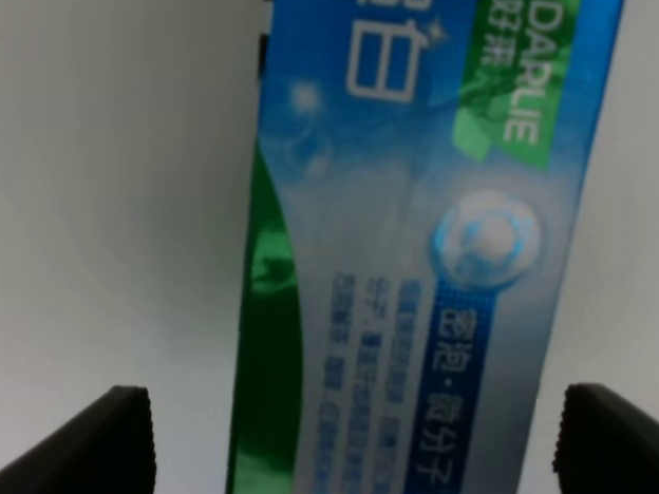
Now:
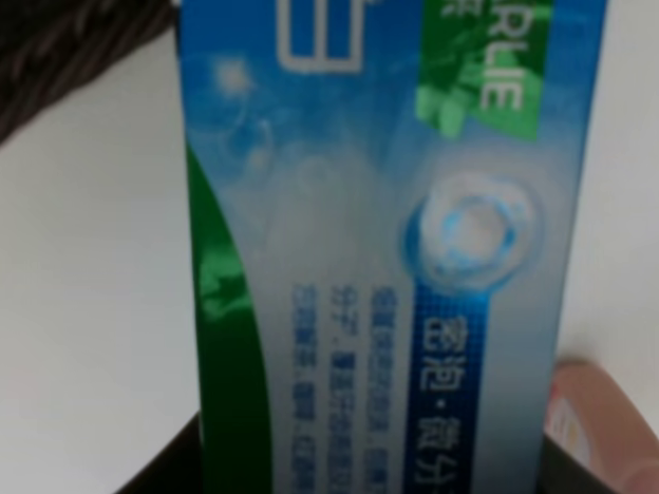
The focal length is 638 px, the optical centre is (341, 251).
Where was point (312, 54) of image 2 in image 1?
moved
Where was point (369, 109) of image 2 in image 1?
moved
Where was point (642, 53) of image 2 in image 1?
out of view
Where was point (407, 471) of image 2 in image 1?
moved
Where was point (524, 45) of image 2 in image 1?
moved
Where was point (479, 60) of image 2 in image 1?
moved
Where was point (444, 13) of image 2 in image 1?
moved
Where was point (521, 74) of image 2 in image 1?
moved
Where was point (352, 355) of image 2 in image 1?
moved
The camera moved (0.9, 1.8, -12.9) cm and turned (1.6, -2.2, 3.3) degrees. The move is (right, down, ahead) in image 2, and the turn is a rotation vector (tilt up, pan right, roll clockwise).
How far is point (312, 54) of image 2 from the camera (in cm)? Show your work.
Match in image 1: it moved, so can't triangulate
Depth by eye ≈ 7.1 cm
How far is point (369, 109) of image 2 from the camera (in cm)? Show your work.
Match in image 1: it moved, so can't triangulate
Depth by eye ≈ 7.2 cm
